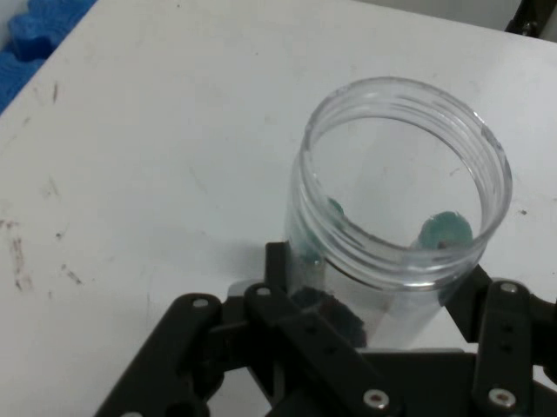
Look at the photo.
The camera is 376 millimetres above the tabletop.
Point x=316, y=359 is 273 millimetres above the tabletop.
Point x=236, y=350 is 239 millimetres above the tabletop.
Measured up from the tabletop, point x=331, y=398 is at 277 millimetres.
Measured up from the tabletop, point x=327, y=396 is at 275 millimetres.
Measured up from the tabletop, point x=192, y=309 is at 248 millimetres.
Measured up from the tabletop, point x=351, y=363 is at 275 millimetres.
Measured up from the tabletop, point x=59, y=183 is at 0 millimetres.
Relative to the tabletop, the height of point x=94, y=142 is 0 millimetres.
